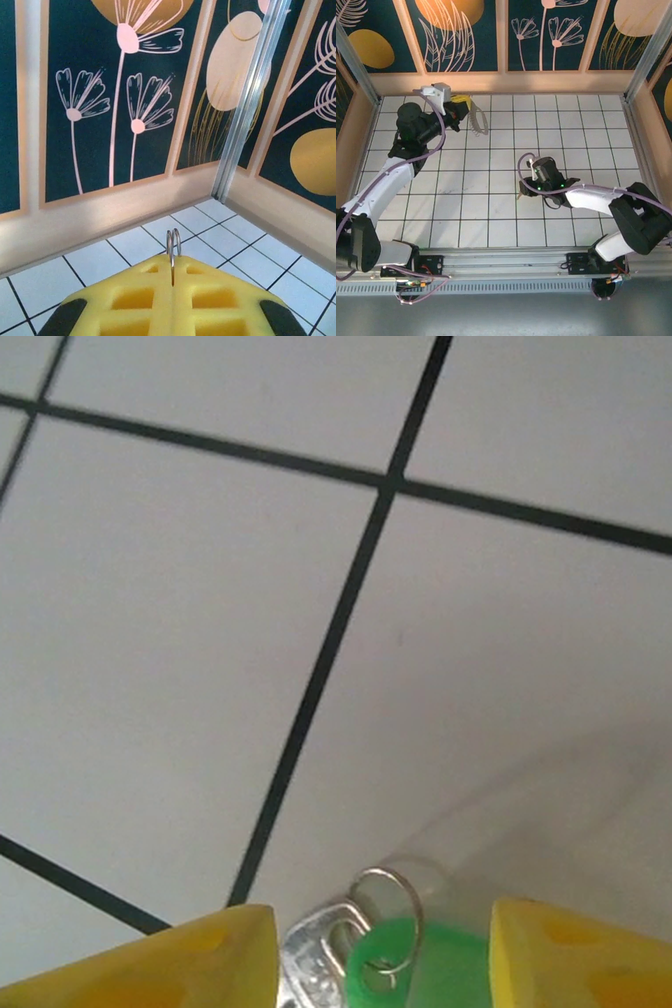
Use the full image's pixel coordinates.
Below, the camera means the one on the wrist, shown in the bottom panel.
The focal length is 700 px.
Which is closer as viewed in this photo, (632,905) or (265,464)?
(632,905)

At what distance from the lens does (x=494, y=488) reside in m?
0.134

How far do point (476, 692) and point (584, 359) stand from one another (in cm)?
6.8

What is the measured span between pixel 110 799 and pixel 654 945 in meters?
0.113

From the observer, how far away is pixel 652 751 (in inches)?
4.51

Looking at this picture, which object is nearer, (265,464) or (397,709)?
(397,709)

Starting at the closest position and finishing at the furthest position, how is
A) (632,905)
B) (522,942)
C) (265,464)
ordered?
(522,942) < (632,905) < (265,464)

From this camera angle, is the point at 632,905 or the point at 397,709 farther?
the point at 397,709

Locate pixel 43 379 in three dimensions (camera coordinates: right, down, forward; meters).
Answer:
(-0.075, -0.075, 0.182)

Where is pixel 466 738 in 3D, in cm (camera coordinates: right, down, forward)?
(2.4, 1.2, 12.6)

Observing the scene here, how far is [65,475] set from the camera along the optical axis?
0.566ft

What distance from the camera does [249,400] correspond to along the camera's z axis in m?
0.158

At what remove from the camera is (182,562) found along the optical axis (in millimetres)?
156

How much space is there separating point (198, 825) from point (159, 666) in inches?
1.39

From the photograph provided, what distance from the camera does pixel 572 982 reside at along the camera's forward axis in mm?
67

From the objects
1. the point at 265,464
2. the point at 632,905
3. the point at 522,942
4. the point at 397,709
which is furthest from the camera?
the point at 265,464

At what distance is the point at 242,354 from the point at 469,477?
0.064 metres

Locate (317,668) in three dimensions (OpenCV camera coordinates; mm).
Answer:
(-3, -1, 139)

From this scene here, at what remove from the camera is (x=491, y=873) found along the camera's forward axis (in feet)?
0.393

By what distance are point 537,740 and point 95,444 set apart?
125mm

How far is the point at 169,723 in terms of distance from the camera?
0.487 feet

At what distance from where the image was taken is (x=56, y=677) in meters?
0.162
